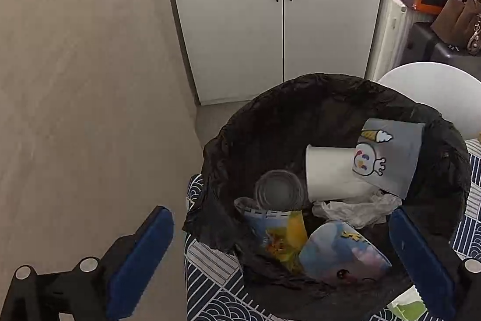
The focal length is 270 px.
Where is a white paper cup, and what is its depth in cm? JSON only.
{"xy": [330, 175], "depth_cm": 30.7}
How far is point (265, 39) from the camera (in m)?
1.290
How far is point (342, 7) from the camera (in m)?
1.200
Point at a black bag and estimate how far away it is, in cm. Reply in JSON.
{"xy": [318, 110], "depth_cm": 33.4}
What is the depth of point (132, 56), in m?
0.634
